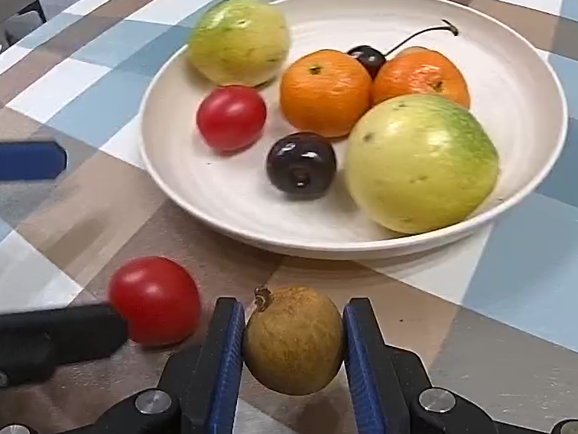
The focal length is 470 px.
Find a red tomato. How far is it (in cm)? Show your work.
Location: (232, 113)
Opposite edges: (198, 129), (265, 107)
Span in pixels = √((265 - 198)² + (129 - 107)²) = 71 px
True span ≈ 3.2 cm
Distance from the camera = focal length × true span / span in pixels = 470 × 3.2 / 71 = 21.2 cm
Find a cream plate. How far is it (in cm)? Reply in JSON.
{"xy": [513, 85], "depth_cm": 21.5}
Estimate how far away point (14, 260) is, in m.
0.195
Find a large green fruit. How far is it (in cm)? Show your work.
Location: (420, 158)
Opposite edges: (369, 111), (467, 215)
Span in pixels = √((467 - 369)² + (215 - 111)²) = 143 px
True span ≈ 4.7 cm
Distance from the camera = focal length × true span / span in pixels = 470 × 4.7 / 143 = 15.4 cm
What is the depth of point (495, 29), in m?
0.227
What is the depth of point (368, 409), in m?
0.083
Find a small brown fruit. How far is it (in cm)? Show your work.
Location: (292, 337)
Opposite edges: (293, 286), (293, 395)
Span in pixels = 395 - 286 = 109 px
True span ≈ 2.7 cm
Distance from the camera = focal length × true span / span in pixels = 470 × 2.7 / 109 = 11.6 cm
